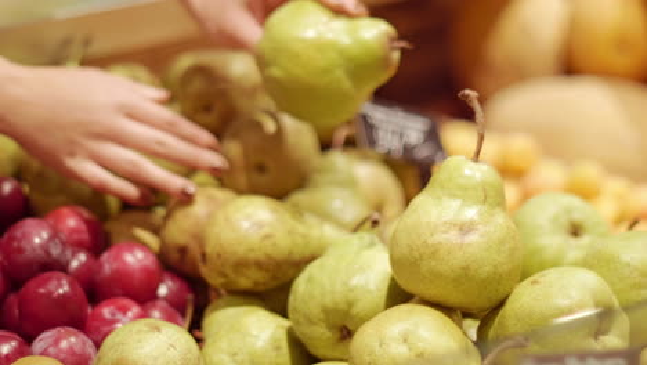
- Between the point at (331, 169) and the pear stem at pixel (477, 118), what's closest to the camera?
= pear stem at pixel (477, 118)
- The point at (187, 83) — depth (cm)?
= 91
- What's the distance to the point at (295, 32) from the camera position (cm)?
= 78
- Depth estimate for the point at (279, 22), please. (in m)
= 0.79
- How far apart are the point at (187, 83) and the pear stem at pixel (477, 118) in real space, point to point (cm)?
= 34
